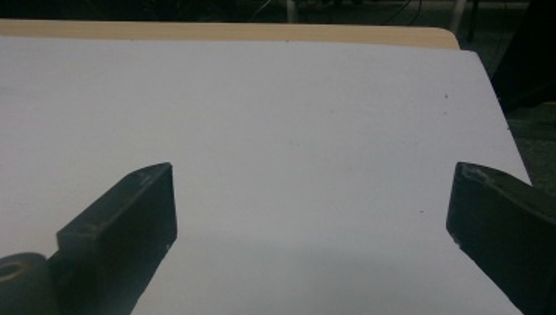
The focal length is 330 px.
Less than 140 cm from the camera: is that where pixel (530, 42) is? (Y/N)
Y.
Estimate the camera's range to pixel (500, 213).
7.6 cm.
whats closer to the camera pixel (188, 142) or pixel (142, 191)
Pixel (142, 191).
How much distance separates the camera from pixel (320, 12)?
194.3 cm.
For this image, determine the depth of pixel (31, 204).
24.1 cm.
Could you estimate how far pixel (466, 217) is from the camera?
8.7 cm.
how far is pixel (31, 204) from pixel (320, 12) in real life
196.3 cm.
